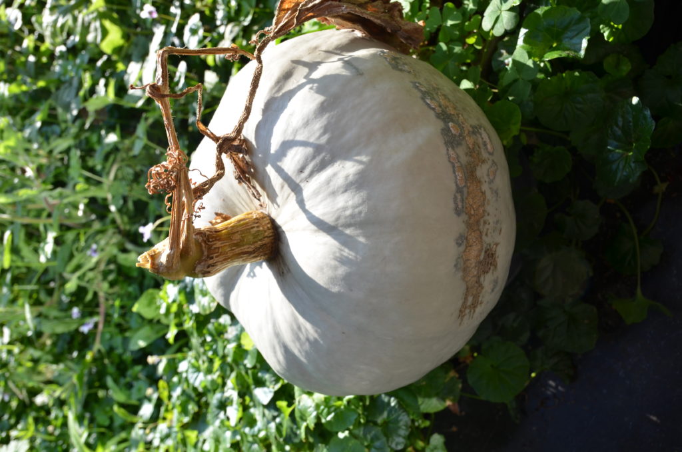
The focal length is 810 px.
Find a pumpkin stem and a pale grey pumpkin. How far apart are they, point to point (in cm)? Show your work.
Pumpkin stem: at (216, 247), depth ≈ 52.3 cm
Pale grey pumpkin: at (362, 213), depth ≈ 48.7 cm
Offset in the image plane ≈ 9.6 cm
Depth offset = 52.3 - 48.7 = 3.6 cm
Straight-line distance = sqrt(offset in the image plane^2 + depth offset^2) = sqrt(9.6^2 + 3.6^2) = 10.3 cm
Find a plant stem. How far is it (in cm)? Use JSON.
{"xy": [636, 244], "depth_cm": 62.5}
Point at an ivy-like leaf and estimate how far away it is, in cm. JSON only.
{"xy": [626, 144], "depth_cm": 55.7}
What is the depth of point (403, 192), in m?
0.48
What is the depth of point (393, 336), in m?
0.51
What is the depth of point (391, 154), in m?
0.49
